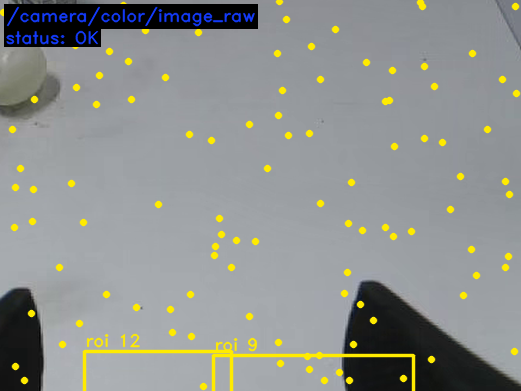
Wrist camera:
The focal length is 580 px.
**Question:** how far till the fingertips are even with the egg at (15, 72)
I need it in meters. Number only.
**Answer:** 0.358

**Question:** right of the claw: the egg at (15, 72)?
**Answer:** no

